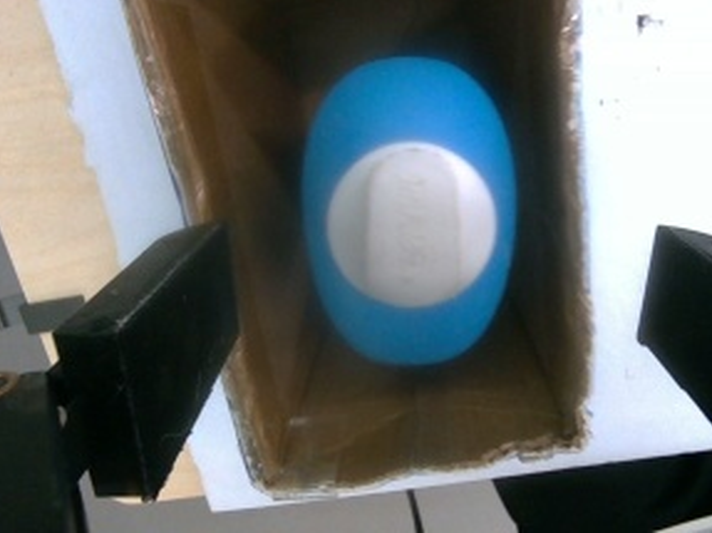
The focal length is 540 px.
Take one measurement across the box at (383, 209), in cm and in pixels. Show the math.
Real span ≈ 9.6 cm
Edges: (189, 218), (578, 201)
Span in the image = √((578 - 189)² + (218 - 201)²) = 389 px
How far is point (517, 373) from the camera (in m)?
0.181
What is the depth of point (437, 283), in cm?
11.0
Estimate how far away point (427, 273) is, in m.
0.109
